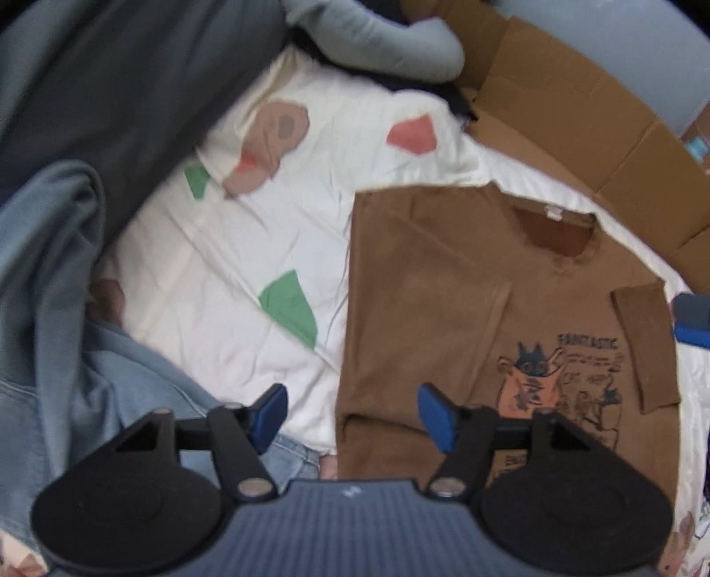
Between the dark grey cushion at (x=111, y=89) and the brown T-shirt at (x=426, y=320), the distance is 405 mm.
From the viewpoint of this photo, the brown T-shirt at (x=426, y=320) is 320 mm away.
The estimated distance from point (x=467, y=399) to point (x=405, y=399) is 65 mm.
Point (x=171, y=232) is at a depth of 330 mm.
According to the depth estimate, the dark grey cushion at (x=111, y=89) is 203 mm from the camera.
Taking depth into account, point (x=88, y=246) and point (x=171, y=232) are 104 mm apart.
